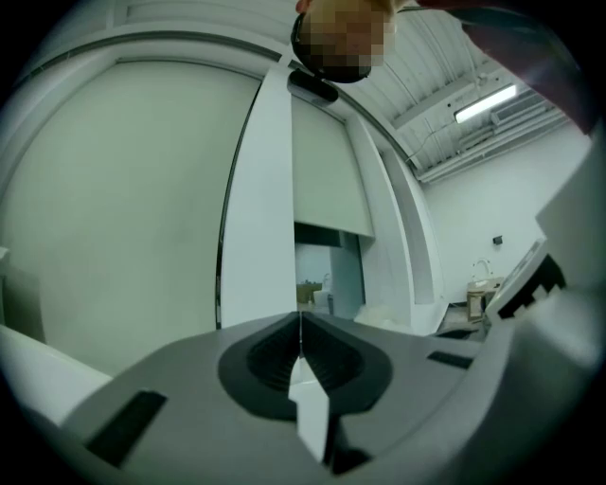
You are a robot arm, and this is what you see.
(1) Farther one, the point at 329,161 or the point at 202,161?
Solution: the point at 329,161
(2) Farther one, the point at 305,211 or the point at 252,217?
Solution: the point at 305,211
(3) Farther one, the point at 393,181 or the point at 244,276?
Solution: the point at 393,181
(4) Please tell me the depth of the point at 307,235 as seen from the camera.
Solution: 1.068 m
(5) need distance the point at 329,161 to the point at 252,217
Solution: 0.815 m
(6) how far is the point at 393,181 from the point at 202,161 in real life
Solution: 2.124 m
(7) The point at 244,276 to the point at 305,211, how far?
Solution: 0.445 m
